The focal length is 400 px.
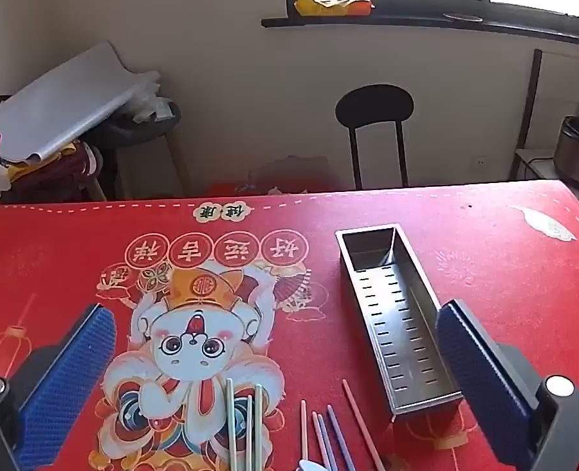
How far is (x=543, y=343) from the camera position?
42.8 centimetres

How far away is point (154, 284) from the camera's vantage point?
0.550 m

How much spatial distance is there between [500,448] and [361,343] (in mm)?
401

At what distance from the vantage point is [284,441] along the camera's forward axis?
372 mm

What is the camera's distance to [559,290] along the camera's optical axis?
0.490 m

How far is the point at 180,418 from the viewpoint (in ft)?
1.282

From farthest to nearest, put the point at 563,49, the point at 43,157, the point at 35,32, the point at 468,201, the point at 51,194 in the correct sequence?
the point at 563,49 → the point at 35,32 → the point at 51,194 → the point at 43,157 → the point at 468,201

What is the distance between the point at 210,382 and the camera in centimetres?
42.9

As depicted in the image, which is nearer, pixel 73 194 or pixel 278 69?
pixel 73 194

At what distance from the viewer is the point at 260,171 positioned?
4.654ft

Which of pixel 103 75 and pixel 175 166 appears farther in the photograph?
pixel 175 166

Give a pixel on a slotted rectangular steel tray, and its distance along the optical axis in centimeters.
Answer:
(395, 329), 47.5 centimeters

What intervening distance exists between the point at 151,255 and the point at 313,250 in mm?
252

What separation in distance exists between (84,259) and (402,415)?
0.519m

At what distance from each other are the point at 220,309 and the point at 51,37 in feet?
4.013

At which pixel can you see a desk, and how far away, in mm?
(501, 252), 567 mm

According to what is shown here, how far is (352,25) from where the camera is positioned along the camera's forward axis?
1143 mm

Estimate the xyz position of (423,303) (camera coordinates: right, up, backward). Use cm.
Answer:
(17.1, -9.0, -48.3)

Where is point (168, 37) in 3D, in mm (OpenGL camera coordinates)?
(-399, 647, -1150)
